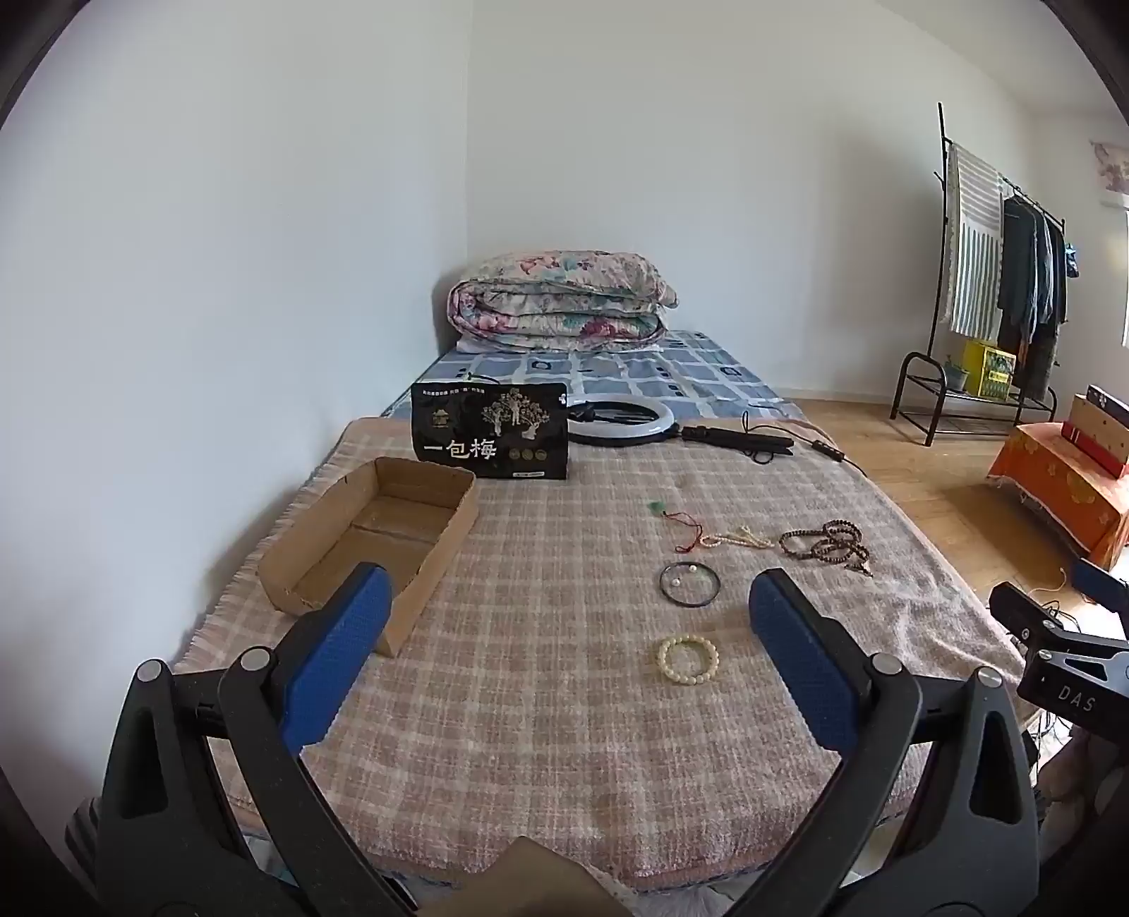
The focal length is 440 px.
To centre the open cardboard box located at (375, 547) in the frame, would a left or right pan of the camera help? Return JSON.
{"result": "left"}
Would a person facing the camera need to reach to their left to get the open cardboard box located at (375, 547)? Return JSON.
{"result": "no"}
